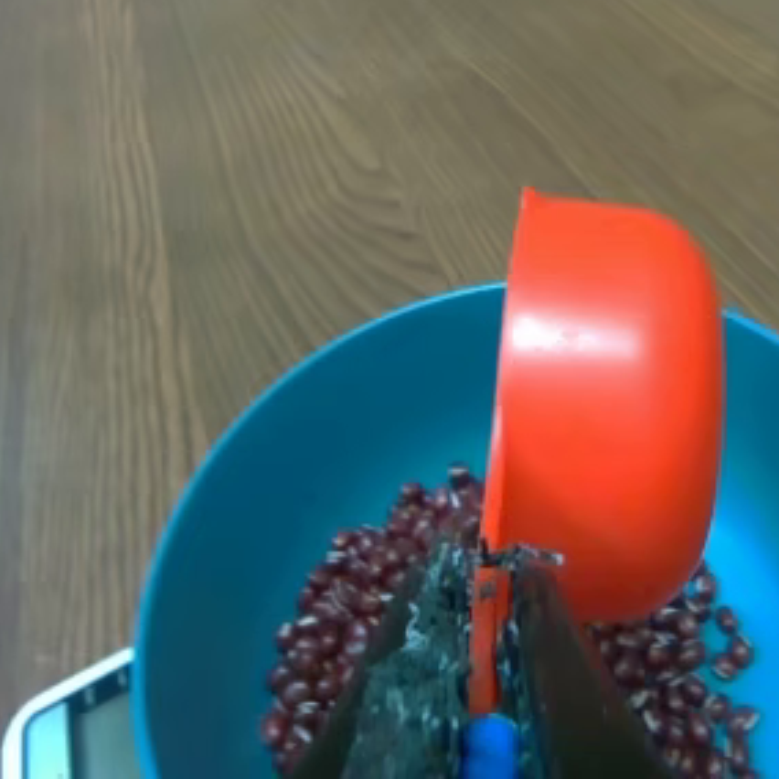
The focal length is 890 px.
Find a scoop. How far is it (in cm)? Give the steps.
Pixel: (613, 363)
Endpoints: (497, 398), (718, 420)
Apparent size = √((718 − 497)² + (420 − 398)²) = 222 px
True size ≈ 3.2 cm
Distance from the camera = focal length × true size ÷ apparent size = 890 × 3.2 ÷ 222 = 12.8 cm
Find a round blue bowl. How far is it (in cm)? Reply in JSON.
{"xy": [368, 418], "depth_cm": 25.4}
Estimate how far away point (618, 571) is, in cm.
12.3
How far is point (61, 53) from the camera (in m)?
0.673
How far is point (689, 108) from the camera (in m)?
0.508
